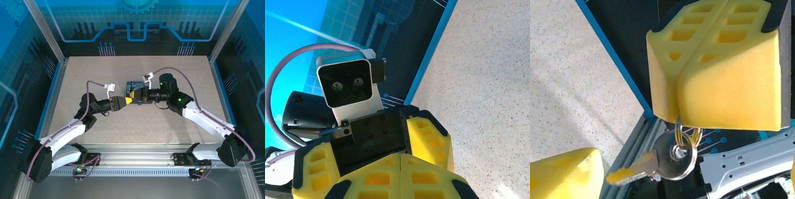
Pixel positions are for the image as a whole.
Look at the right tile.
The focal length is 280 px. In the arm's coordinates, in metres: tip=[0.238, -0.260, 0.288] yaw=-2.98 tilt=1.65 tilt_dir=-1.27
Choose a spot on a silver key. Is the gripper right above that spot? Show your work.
Silver key: at (676, 166)
Going straight down, the gripper lands at: (696, 163)
Offset right in the picture ≈ -0.010 m
Offset up in the picture ≈ -0.013 m
Picture right, in the arm's axes = (cos(yaw), sin(yaw)) = (cos(-2.98), sin(-2.98)) = (-0.987, -0.161)
Picture up, in the arm's axes = (-sin(yaw), cos(yaw)) = (0.161, -0.987)
Move = offset right × picture right + offset up × picture up = -0.010 × (-0.987, -0.161) + (-0.013) × (0.161, -0.987) = (0.008, 0.014) m
Target = tip + move = (0.238, -0.260) + (0.008, 0.014) = (0.246, -0.246) m
Length of the move = √(0.008² + 0.014²) = 0.016 m
Lined up (within 0.02 m)? 0.016 < 0.02, so yes
